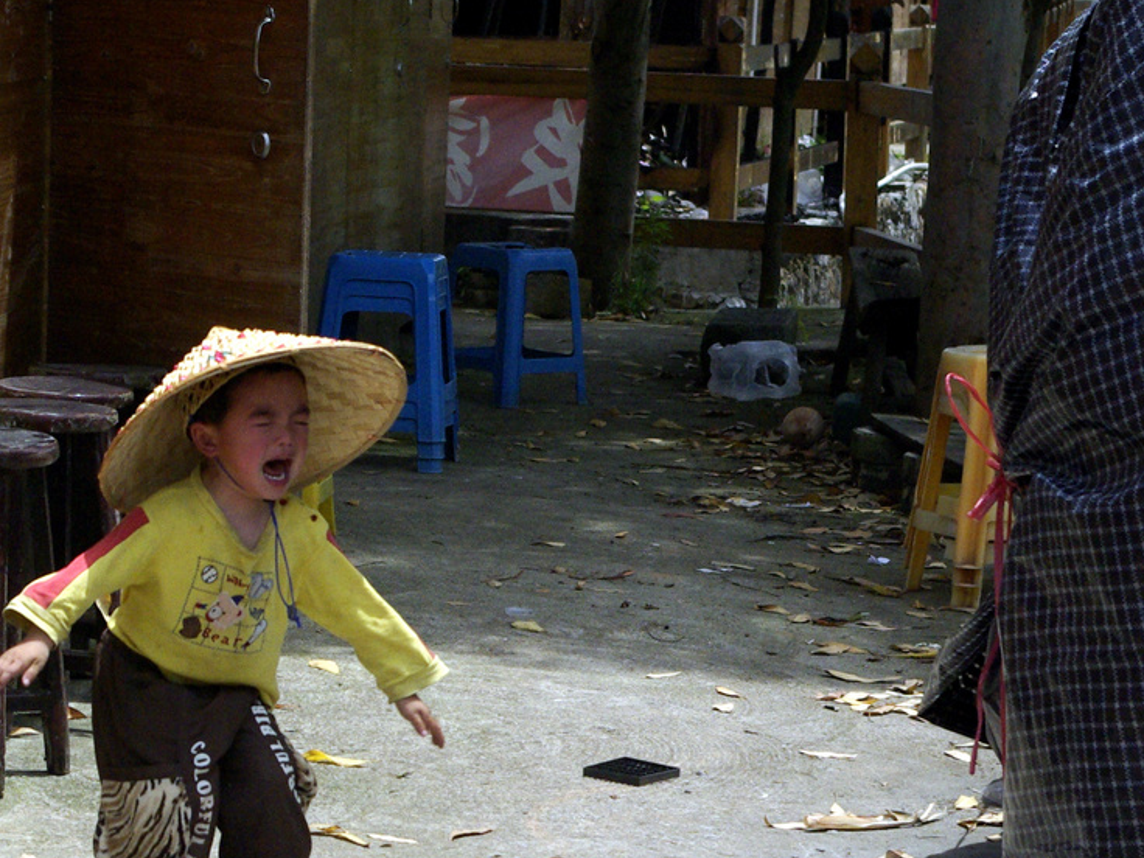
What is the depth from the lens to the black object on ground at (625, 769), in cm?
732.0
